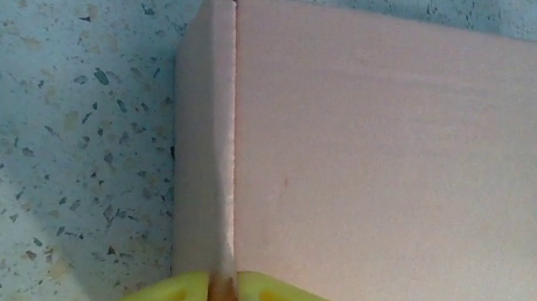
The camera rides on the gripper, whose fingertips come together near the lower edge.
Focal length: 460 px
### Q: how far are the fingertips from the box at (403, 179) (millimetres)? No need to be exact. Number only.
65

